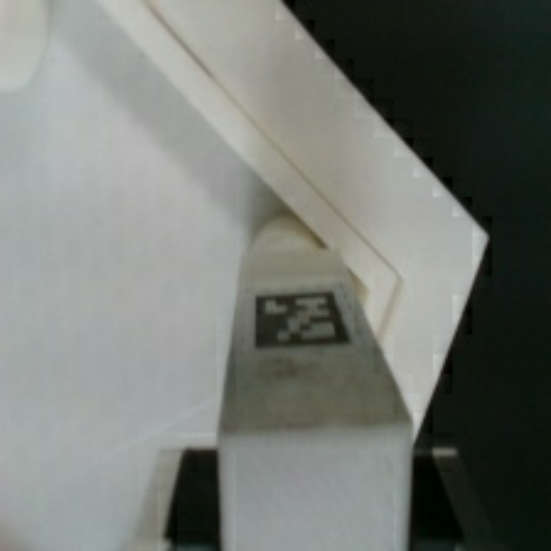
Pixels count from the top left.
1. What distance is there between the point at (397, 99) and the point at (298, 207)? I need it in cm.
5.0
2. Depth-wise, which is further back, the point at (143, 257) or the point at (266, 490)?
point at (143, 257)
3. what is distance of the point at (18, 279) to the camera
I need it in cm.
14.7
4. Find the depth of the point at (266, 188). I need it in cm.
14.5
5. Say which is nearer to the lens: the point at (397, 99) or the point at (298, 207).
point at (298, 207)
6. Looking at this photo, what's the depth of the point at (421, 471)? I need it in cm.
8.7
